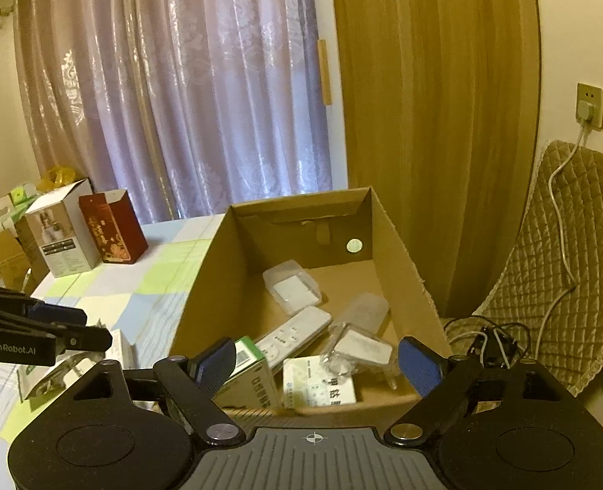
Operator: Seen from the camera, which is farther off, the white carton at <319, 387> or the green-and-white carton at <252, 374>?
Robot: the white carton
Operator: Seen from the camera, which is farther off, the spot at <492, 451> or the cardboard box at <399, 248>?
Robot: the cardboard box at <399, 248>
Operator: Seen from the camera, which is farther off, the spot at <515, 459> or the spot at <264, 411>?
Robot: the spot at <264, 411>
